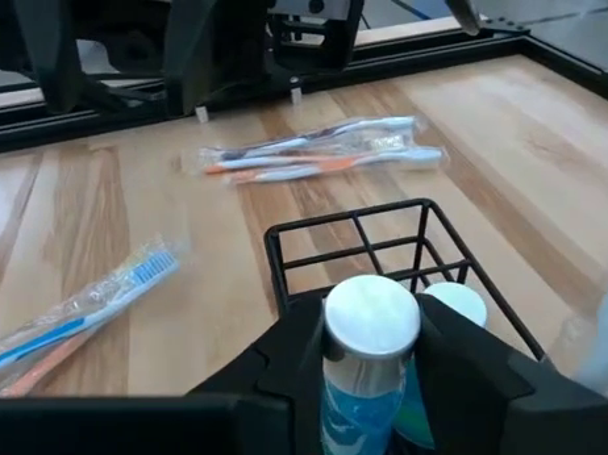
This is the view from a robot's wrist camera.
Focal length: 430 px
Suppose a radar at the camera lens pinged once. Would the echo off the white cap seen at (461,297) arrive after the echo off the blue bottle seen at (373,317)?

yes

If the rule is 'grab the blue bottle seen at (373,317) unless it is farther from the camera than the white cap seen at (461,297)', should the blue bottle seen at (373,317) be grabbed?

yes

